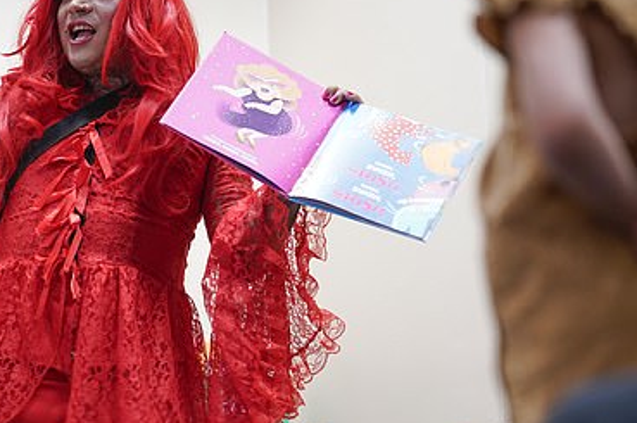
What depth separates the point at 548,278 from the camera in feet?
3.21

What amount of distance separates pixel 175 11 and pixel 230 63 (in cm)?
28

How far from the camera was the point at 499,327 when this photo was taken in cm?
105

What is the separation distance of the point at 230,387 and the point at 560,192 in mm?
1543

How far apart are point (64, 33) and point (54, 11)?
0.30ft

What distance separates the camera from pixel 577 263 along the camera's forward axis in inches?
38.3

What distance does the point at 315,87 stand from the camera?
2.52 meters

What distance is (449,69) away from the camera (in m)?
4.13

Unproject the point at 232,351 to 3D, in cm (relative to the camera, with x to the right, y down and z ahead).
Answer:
(-13, 22, 246)

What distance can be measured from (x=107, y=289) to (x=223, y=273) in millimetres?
181

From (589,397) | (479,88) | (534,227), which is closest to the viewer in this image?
(589,397)

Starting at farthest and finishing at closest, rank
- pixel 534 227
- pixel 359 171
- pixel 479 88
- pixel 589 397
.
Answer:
pixel 479 88
pixel 359 171
pixel 534 227
pixel 589 397

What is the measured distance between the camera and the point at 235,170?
259cm

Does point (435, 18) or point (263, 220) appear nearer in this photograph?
point (263, 220)

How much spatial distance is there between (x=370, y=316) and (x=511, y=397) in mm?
3442

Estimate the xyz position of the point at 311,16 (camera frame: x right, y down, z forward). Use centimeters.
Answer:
(-2, -61, 493)

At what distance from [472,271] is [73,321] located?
171 centimetres

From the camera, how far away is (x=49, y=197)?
251 cm

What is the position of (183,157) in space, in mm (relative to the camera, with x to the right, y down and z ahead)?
(-218, -87, 2560)

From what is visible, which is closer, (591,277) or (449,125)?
(591,277)

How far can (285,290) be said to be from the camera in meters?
2.53

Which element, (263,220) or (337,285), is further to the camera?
(337,285)

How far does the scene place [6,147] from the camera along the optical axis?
8.47 ft
